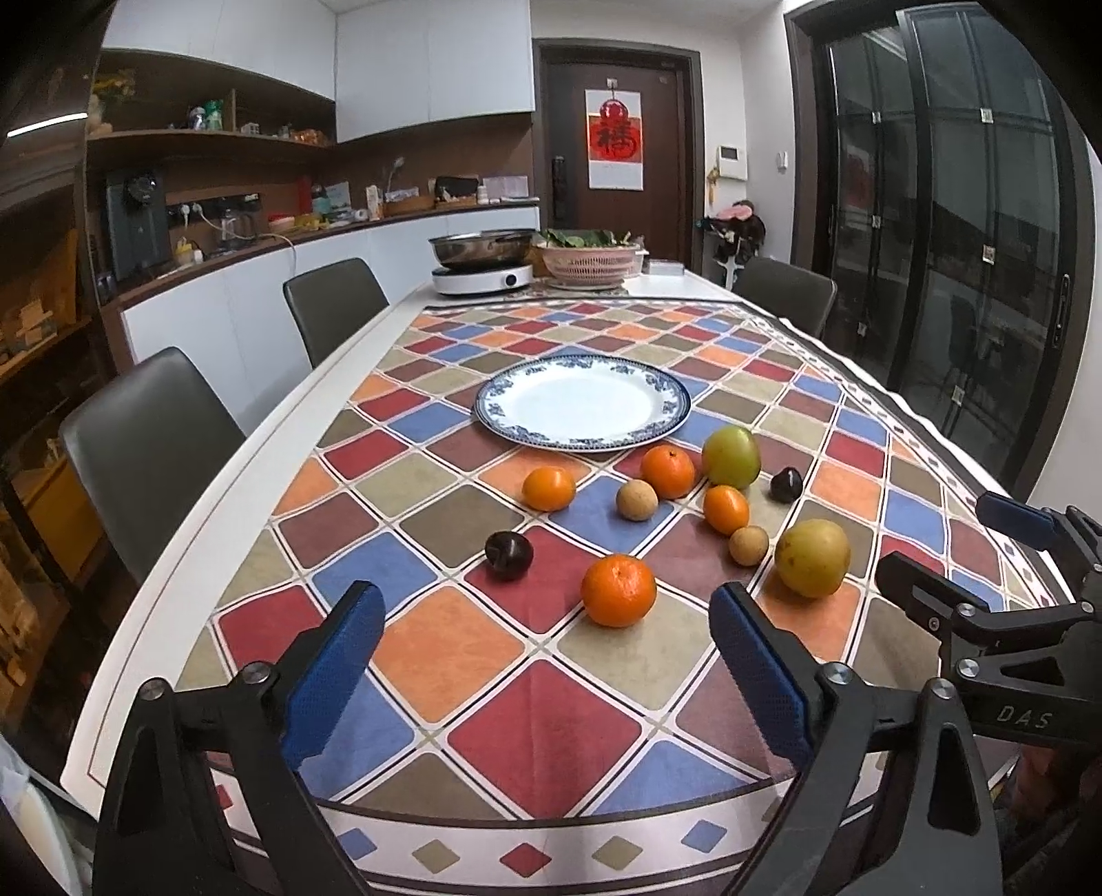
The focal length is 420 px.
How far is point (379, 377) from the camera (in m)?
0.54
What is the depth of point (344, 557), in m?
0.27
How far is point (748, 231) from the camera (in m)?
1.84
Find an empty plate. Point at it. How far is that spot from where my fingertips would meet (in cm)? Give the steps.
Where the fingertips would meet: at (545, 579), depth ≈ 13.1 cm
Empty plate: at (545, 435), depth ≈ 37.2 cm
Ahead = object depth − fingertip depth = 37.2 − 13.1 = 24.1 cm
Right of the fingertips ≈ -0.1 cm
Down from the fingertips ≈ -6.4 cm
Total distance = √(ahead² + right² + down²) = √(24.1² + (-0.1)² + (-6.4)²) = 24.9 cm
